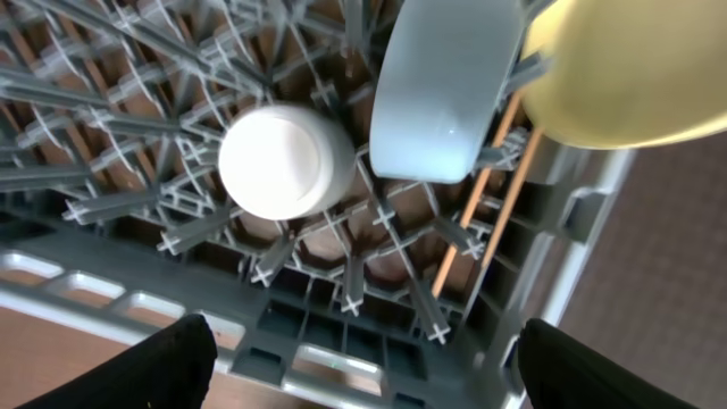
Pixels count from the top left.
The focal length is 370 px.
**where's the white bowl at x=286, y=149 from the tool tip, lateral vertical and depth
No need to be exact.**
4 cm to the left, 2 cm up, 10 cm forward.

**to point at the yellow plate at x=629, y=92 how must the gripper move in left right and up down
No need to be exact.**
14 cm to the right, 4 cm up.

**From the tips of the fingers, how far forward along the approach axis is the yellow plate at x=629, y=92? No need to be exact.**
12 cm.

